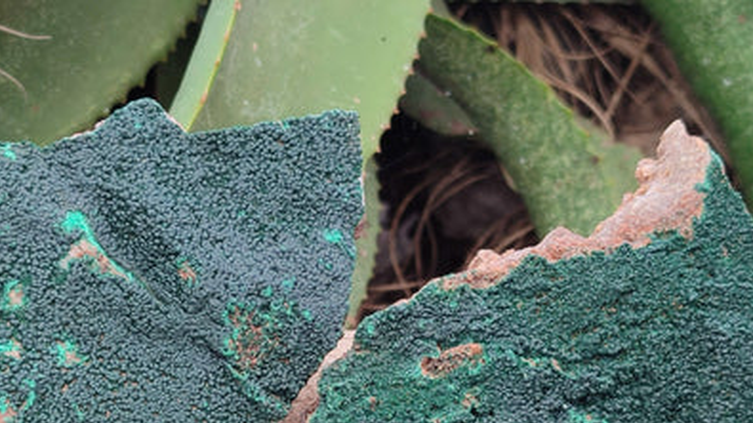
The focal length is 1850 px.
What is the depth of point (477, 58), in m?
0.607
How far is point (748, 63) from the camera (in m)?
0.619
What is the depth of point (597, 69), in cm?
70.8
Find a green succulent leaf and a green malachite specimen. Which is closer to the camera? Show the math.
Green succulent leaf: at (519, 128), depth ≈ 61.9 cm
Green malachite specimen: at (98, 370), depth ≈ 44.3 cm
Depths: 44.3 < 61.9
Answer: green malachite specimen
